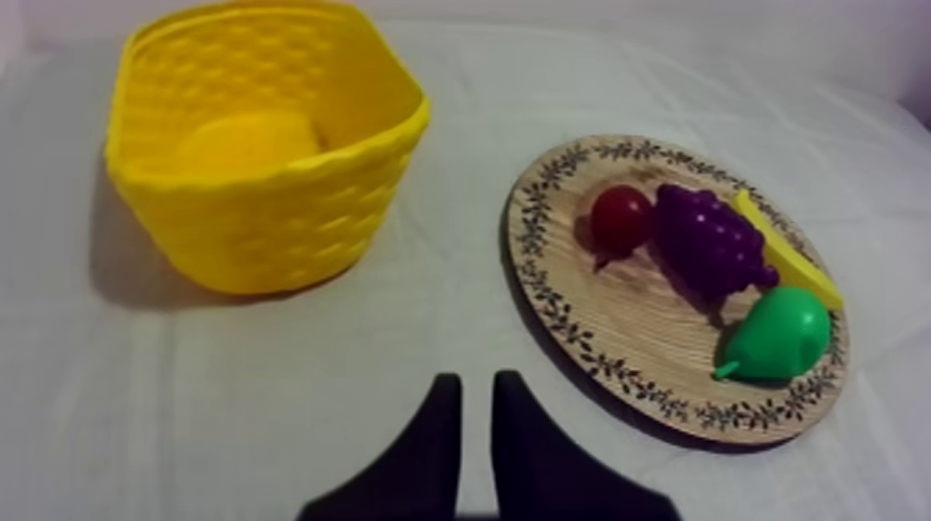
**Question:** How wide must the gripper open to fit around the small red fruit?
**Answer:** 4.8 cm

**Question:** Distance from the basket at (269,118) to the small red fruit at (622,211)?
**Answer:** 31.0 cm

